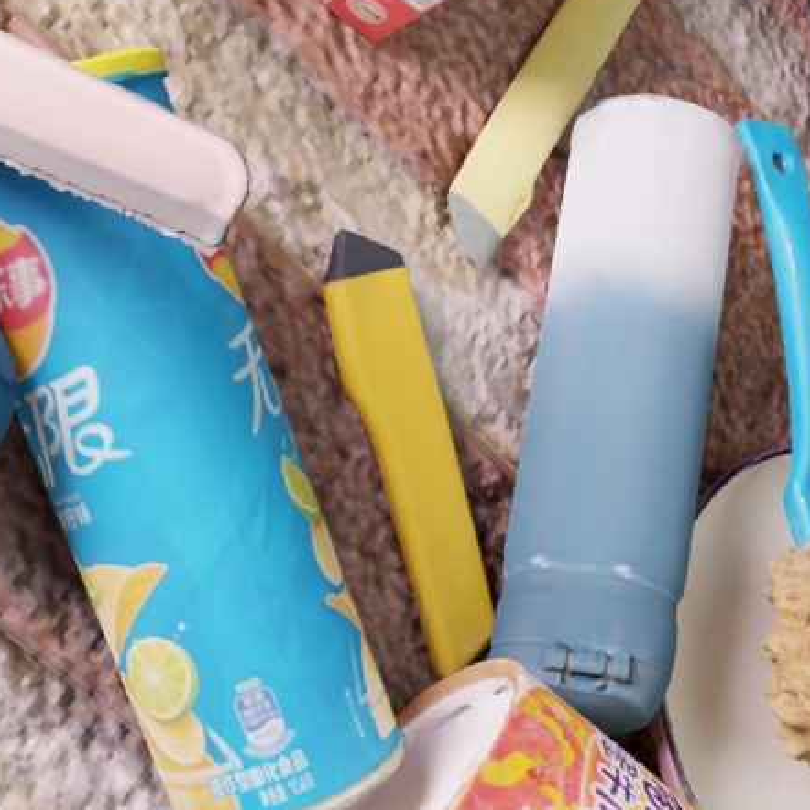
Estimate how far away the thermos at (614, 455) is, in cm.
58.5
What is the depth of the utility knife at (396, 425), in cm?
56.0
